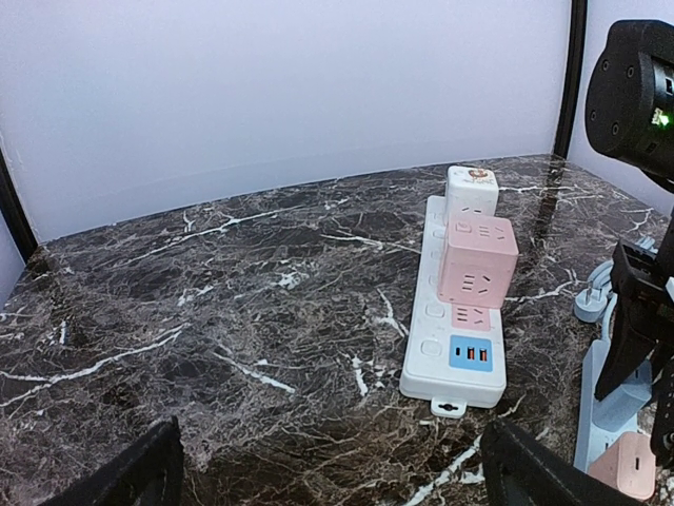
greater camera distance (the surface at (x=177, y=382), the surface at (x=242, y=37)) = the surface at (x=242, y=37)
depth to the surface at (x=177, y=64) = 0.458 meters
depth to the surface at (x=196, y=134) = 0.525 meters
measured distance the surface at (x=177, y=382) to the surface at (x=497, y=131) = 0.755 meters
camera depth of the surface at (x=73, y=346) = 0.305 meters
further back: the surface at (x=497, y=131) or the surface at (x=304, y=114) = the surface at (x=497, y=131)
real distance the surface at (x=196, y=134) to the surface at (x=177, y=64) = 0.116 meters
